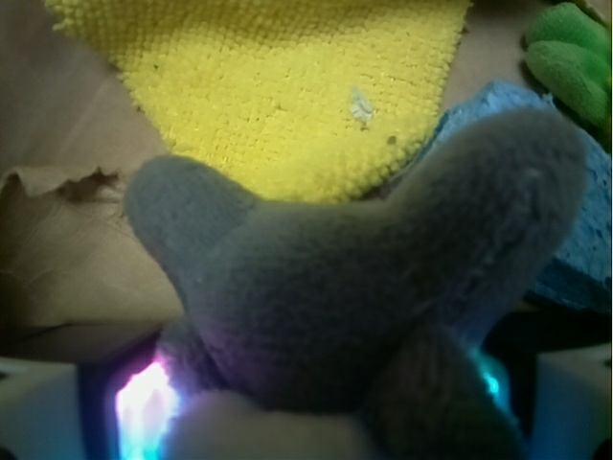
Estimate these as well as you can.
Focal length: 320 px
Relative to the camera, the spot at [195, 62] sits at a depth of 66 mm.
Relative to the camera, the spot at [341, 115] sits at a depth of 66 mm.
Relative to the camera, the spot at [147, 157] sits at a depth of 67 mm.
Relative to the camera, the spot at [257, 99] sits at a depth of 66 mm.
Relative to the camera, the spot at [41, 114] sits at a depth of 66 mm.
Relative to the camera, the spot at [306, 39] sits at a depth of 66 mm.
